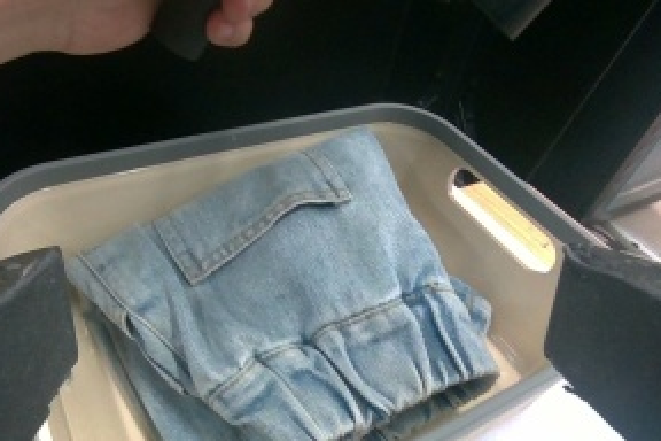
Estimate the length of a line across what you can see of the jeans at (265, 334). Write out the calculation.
Real size ≈ 16.2 cm
Edges: (139, 399), (434, 249)
Size in pixels = √((434 − 139)² + (399 − 249)²) = 331 px
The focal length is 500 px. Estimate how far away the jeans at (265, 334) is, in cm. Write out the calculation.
Depth = focal length × real size ÷ size in pixels = 500 × 16.2 ÷ 331 = 24.5 cm
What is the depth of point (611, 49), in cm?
102.2
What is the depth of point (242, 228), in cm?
25.8
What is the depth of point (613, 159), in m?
1.23
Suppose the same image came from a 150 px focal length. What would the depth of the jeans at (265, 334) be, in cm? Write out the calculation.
Depth = focal length × real size ÷ size in pixels = 150 × 16.2 ÷ 331 = 7.3 cm
